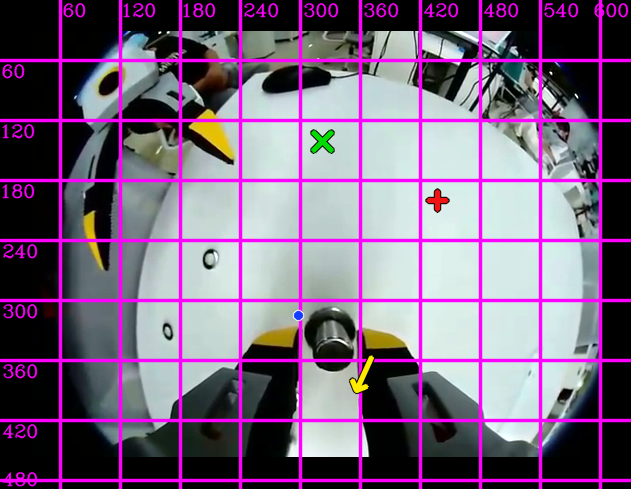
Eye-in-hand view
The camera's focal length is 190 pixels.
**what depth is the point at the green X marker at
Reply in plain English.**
I'd say 0.18 metres.

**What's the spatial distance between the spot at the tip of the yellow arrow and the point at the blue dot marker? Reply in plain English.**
The distance is about 0.08 metres.

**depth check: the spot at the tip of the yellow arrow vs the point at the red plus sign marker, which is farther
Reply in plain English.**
That would be the point at the red plus sign marker.

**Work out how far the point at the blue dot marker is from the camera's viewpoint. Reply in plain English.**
I'd say 0.14 metres.

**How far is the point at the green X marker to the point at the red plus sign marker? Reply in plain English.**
Looks like 0.13 metres.

